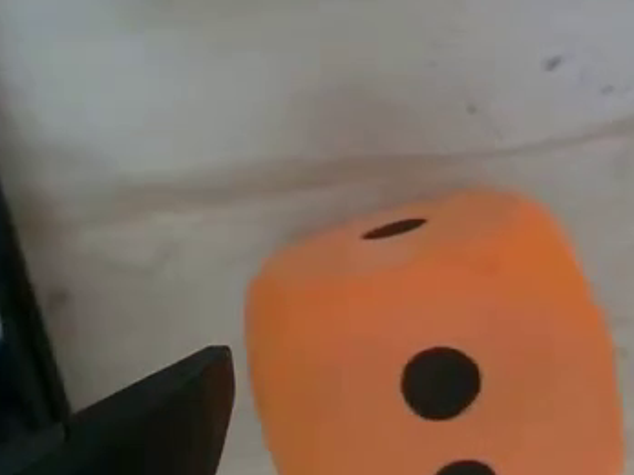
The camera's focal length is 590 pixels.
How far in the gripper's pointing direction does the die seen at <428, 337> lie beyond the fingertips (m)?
0.018 metres

